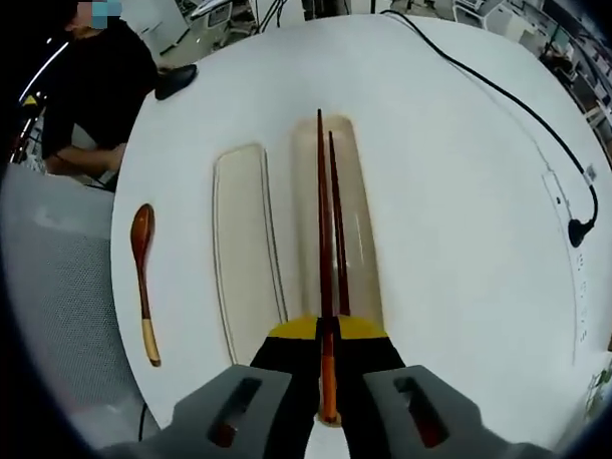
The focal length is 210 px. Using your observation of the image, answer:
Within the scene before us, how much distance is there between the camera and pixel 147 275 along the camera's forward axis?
0.181m

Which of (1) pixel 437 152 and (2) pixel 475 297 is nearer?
(2) pixel 475 297

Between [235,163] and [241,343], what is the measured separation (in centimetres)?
15.9

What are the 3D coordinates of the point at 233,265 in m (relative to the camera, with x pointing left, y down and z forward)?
(0.059, 0.029, 0.164)

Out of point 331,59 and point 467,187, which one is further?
point 331,59

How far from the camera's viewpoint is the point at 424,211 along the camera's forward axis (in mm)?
148

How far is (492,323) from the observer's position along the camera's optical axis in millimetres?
113

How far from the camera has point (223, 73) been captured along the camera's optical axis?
251 mm

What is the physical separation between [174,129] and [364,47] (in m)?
0.299

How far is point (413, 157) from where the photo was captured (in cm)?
16.1

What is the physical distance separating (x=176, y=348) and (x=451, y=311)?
0.247 m

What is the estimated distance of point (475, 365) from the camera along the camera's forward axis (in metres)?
0.106

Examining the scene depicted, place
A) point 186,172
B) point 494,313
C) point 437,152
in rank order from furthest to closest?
point 186,172, point 437,152, point 494,313

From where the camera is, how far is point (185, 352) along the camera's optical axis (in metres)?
0.154

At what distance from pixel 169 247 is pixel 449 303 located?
25.6 centimetres

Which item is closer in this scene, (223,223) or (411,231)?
(411,231)

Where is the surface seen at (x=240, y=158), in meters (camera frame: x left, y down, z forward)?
(0.064, -0.067, 0.190)

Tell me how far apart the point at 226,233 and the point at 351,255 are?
105mm

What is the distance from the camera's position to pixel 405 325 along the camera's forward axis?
0.429 feet

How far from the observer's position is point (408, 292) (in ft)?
0.448

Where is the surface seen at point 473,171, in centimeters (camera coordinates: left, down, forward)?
(-15.4, -5.3, 14.7)

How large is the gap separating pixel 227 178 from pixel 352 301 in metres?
0.151

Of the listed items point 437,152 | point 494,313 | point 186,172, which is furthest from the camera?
point 186,172
